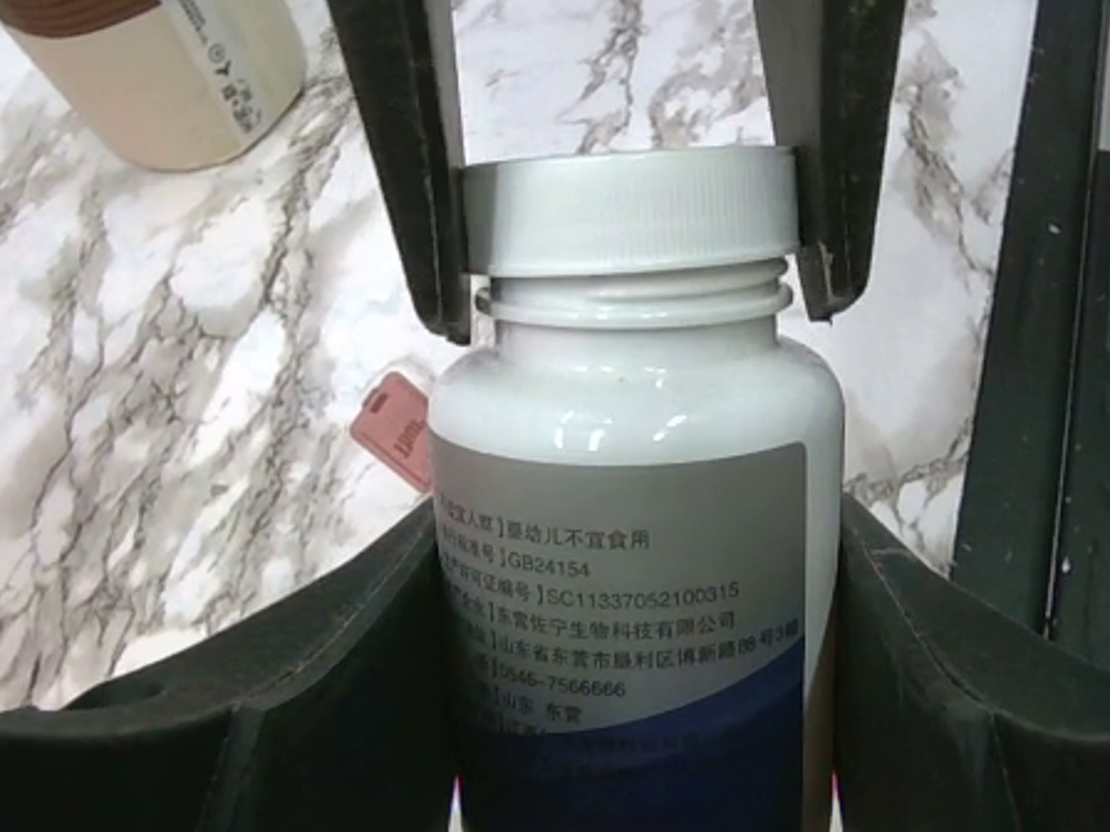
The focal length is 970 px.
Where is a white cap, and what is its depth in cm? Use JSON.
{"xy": [672, 209], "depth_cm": 9.7}
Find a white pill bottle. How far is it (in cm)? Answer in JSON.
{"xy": [640, 444], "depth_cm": 9.6}
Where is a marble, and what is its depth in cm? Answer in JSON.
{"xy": [137, 357], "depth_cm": 40.8}
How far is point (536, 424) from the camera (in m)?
0.098
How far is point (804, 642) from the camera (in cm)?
10.9
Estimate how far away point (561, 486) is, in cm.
9.7
